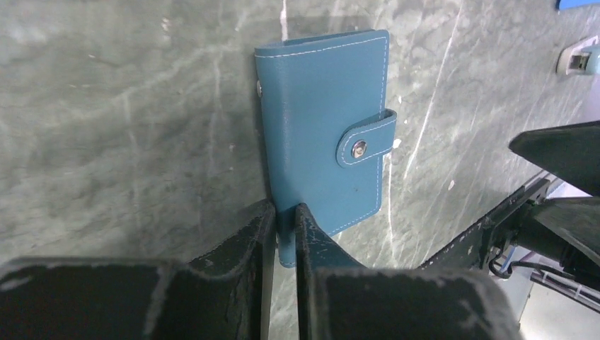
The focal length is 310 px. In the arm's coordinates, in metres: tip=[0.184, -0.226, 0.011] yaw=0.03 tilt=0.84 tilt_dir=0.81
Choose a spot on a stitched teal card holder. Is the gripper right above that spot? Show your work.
Stitched teal card holder: at (327, 120)
Spot straight below the gripper: (277, 202)
Error right in the picture ≈ 0.014 m
Error up in the picture ≈ 0.043 m
Picture right, in the arm's axes = (cos(yaw), sin(yaw)) = (cos(0.03), sin(0.03)) = (1.000, 0.030)
Picture up, in the arm's axes = (-sin(yaw), cos(yaw)) = (-0.030, 1.000)
Move = error right * picture right + error up * picture up = 0.014 * (1.000, 0.030) + 0.043 * (-0.030, 1.000) = (0.013, 0.043) m
Goal = tip + move = (0.184, -0.226) + (0.013, 0.043) = (0.197, -0.183) m
Distance to move = sqrt(0.013^2 + 0.043^2) = 0.045 m
Lined up (within 0.02 m)? 0.045 >= 0.02, so no
